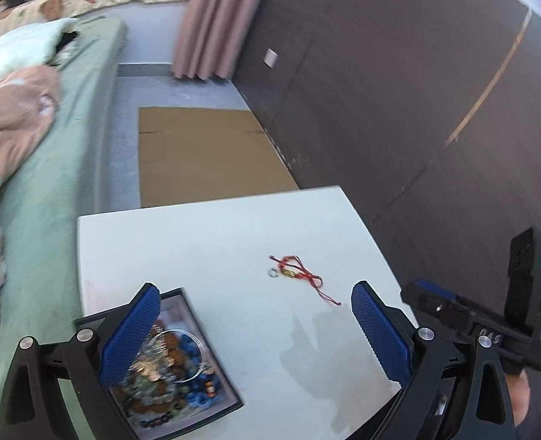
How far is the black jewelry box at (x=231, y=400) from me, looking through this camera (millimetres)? roughly 158 mm
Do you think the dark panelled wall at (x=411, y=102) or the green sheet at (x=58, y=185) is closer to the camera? the green sheet
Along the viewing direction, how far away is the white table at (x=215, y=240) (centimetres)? roughly 29.5 cm
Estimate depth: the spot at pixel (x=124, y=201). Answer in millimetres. roughly 744 mm
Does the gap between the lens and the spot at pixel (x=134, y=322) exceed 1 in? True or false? true
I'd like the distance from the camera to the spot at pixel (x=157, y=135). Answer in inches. roughly 38.7 in
